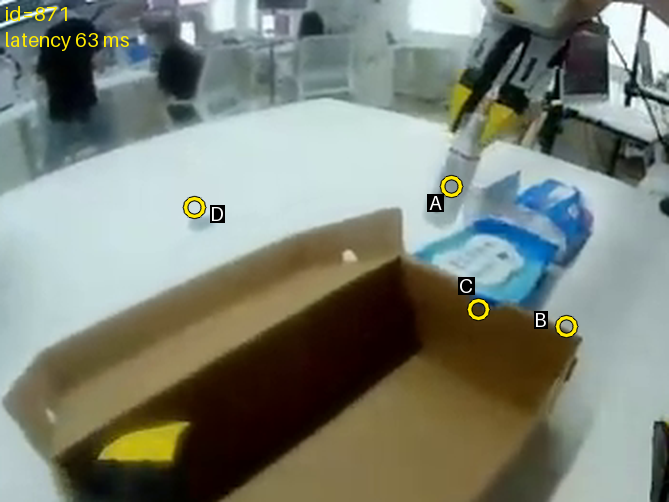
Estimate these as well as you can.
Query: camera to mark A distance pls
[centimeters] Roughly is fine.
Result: 38 centimeters.
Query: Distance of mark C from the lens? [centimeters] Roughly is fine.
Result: 27 centimeters.
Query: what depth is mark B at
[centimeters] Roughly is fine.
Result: 35 centimeters.
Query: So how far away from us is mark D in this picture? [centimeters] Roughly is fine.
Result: 61 centimeters.
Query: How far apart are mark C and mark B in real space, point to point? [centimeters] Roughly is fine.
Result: 15 centimeters.
